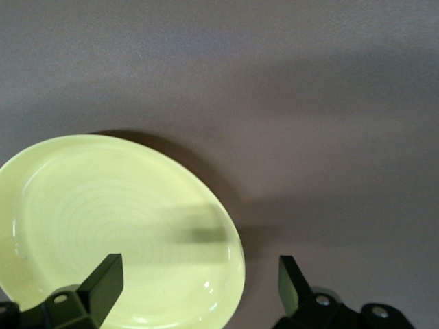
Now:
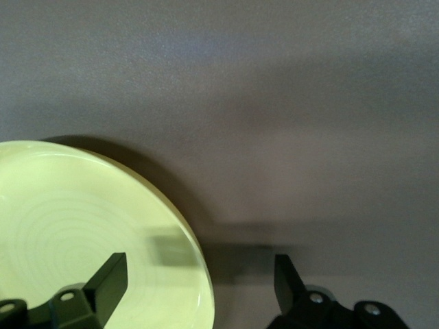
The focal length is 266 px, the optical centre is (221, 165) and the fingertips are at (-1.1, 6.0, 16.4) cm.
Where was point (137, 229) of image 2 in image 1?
[172, 210]
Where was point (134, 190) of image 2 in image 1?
[169, 175]
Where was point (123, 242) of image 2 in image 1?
[159, 222]
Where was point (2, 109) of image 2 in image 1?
[51, 108]
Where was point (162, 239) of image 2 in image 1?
[195, 218]
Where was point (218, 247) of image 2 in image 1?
[245, 223]
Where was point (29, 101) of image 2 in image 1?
[75, 101]
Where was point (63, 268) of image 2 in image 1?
[101, 250]
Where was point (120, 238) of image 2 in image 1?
[156, 220]
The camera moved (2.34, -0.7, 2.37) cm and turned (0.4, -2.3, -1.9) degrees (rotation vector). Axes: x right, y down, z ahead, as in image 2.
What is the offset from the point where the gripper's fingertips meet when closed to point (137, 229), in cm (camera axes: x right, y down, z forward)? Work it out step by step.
Match in image 1: (172, 210)
Lens distortion: small
Without the rotation = (172, 210) rotated by (-0.4, 2.3, 1.9) degrees = (181, 210)
Parallax in x = 181 - 137 = 44 px
Pixels from centre = 181 - 221 = -40 px
Depth = (focal length * move right - pixels from centre * move ahead) / parallax = (266 * 2.34 - (-40) * 2.37) / 44 = (622.44 - (-94.8)) / 44 = 717.24 / 44 = 16.3 cm
Right of the camera = (x - centre x) * depth / focal length = (137 - 221) * 16.3 / 266 = -5.1 cm
Down from the camera = (y - centre y) * depth / focal length = (229 - 165) * 16.3 / 266 = 3.9 cm
Offset = (right, down, depth) - fingertips = (-5.1, 3.9, 16.3) - (-1.1, 6.0, 16.4) = (-4.0, -2.1, -0.1) cm
Would the fingertips close on that exact spot? no
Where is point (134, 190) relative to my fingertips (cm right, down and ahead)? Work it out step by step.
Match in image 1: (169, 175)
Lens distortion: small
Without the rotation = (169, 175) rotated by (-0.4, 2.3, 1.9) degrees = (180, 175)
Parallax in x = 180 - 134 = 46 px
Pixels from centre = 180 - 221 = -41 px
Depth = (focal length * move right - pixels from centre * move ahead) / parallax = (266 * 2.34 - (-41) * 2.37) / 46 = (622.44 - (-97.17)) / 46 = 719.61 / 46 = 15.6 cm
Right of the camera = (x - centre x) * depth / focal length = (134 - 221) * 15.6 / 266 = -5.1 cm
Down from the camera = (y - centre y) * depth / focal length = (190 - 165) * 15.6 / 266 = 1.5 cm
Offset = (right, down, depth) - fingertips = (-5.1, 1.5, 15.6) - (-1.1, 6.0, 16.4) = (-4.0, -4.5, -0.8) cm
Would the fingertips close on that exact spot? no
